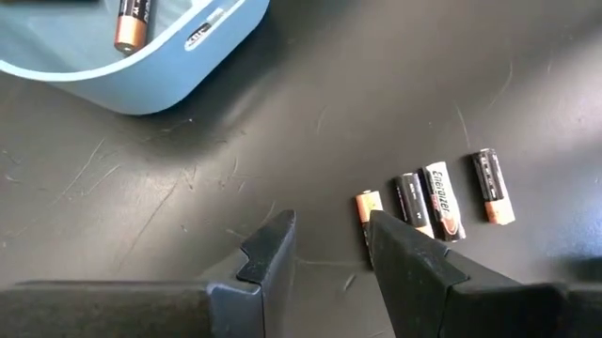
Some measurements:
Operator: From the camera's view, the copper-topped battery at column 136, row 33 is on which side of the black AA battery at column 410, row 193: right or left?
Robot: Left.
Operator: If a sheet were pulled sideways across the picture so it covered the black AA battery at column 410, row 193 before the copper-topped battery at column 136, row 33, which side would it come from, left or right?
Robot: Right.
